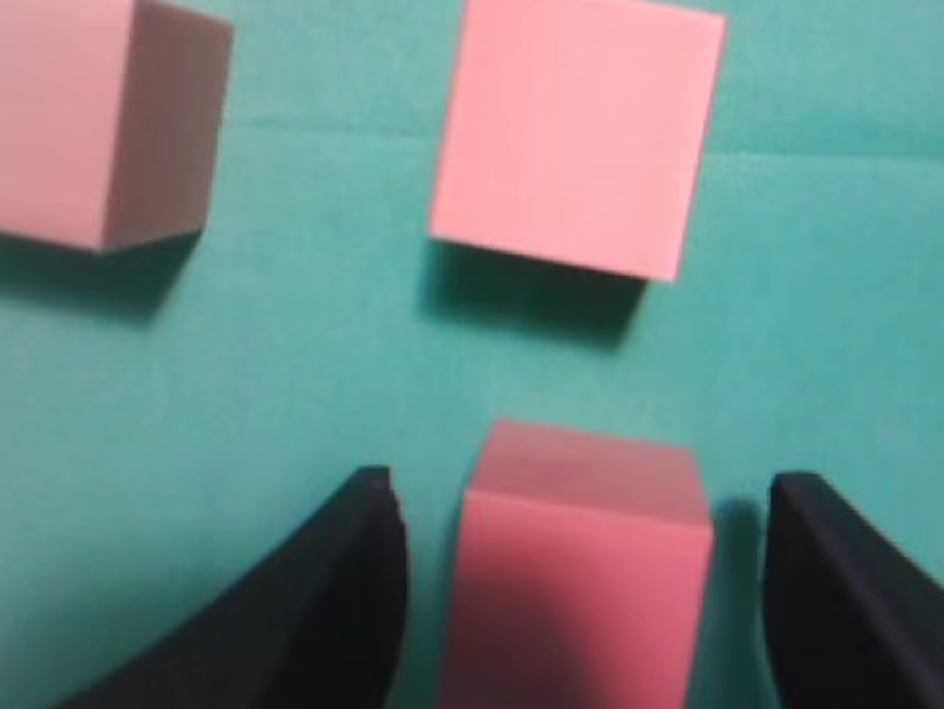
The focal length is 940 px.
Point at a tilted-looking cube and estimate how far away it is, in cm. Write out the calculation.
Location: (586, 528)
Edge pixels: (456, 568), (700, 607)
Size in the image = sqrt((700 - 456)^2 + (607 - 568)^2) = 247 px
Real size: about 3.0 cm
Distance from the camera = focal length * real size / size in the image = 940 * 3.0 / 247 = 11.4 cm
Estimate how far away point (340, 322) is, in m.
0.143
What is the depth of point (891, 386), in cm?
14.3
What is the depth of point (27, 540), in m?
0.148
